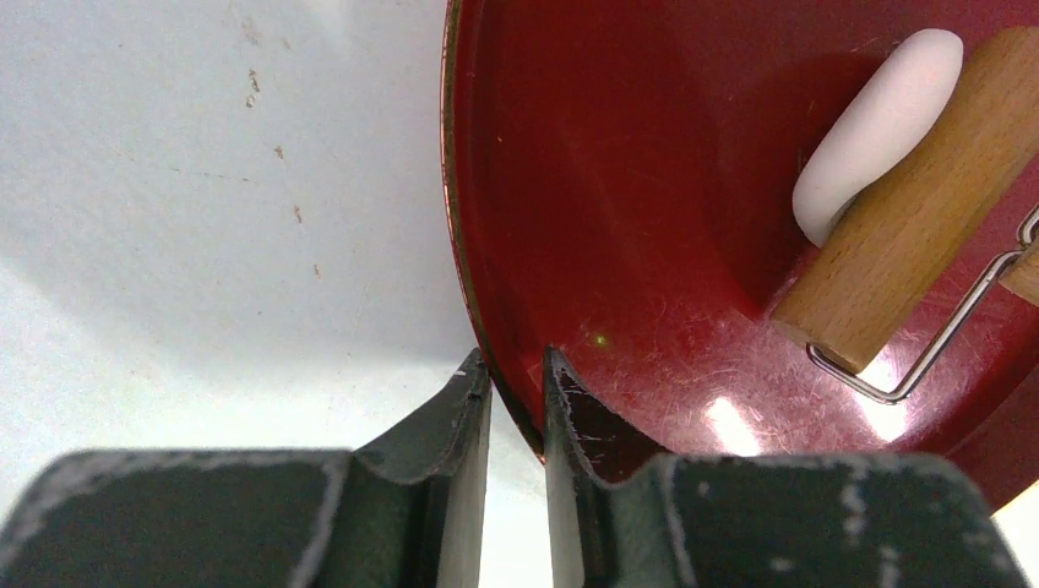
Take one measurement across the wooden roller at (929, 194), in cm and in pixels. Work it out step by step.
Real size ≈ 2.7 cm
Edge pixels: (895, 167), (974, 229)
Size in pixels = √((974 − 895)² + (229 − 167)²) = 100 px
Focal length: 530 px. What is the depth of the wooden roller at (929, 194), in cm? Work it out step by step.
Depth = focal length × real size ÷ size in pixels = 530 × 2.7 ÷ 100 = 14.3 cm
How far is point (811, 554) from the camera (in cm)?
2.9
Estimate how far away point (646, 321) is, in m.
0.162
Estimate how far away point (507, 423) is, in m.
0.163
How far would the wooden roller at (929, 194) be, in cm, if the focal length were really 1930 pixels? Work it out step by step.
Depth = focal length × real size ÷ size in pixels = 1930 × 2.7 ÷ 100 = 52.1 cm
